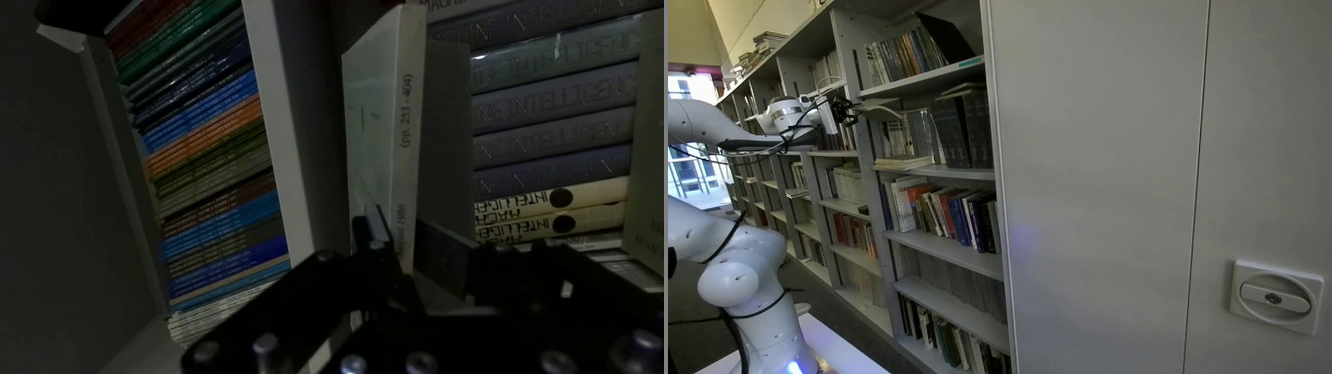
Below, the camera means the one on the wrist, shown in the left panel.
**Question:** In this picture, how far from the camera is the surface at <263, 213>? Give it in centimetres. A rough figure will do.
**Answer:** Approx. 45 cm

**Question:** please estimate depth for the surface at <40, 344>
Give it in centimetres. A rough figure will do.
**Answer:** Approx. 49 cm

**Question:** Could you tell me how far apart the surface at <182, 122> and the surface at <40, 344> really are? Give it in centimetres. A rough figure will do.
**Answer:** Approx. 37 cm

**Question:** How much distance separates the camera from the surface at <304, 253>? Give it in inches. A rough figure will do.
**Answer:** Approx. 12 in

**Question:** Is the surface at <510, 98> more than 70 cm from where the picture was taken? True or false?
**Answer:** False

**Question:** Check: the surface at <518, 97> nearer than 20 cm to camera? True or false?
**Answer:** False

